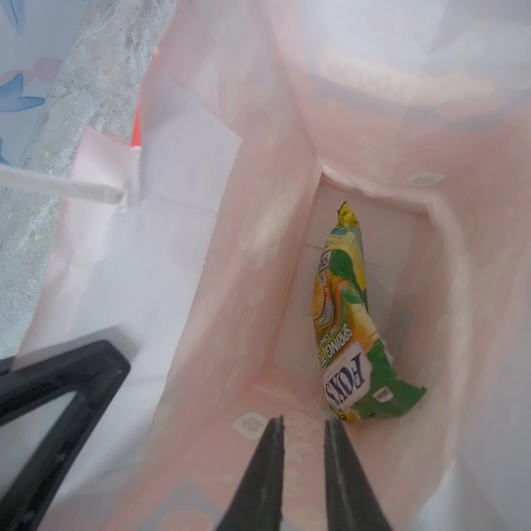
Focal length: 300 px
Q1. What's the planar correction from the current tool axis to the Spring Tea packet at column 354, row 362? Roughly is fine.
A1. To center the Spring Tea packet at column 354, row 362 on the tool axis, the gripper moves 4 centimeters right and 6 centimeters down.

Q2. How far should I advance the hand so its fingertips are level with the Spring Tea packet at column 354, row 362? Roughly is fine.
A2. 9 centimeters from the fingertips.

